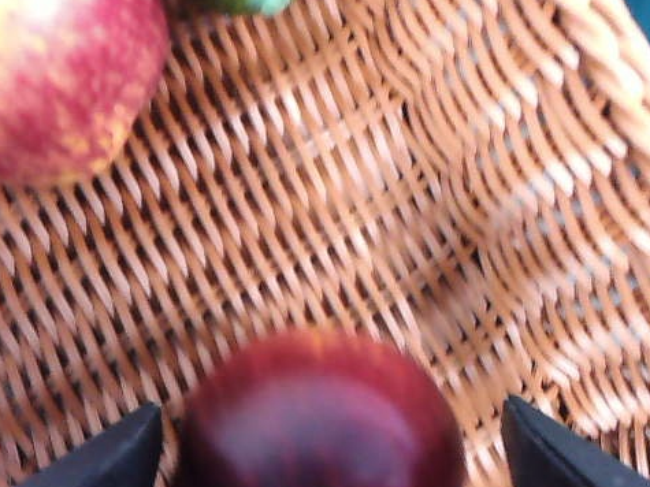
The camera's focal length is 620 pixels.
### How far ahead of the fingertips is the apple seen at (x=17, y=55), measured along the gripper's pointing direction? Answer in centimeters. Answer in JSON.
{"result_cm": 0.9}

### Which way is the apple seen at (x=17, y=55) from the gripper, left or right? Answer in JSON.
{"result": "left"}

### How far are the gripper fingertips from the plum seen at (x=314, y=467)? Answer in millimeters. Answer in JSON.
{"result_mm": 18}

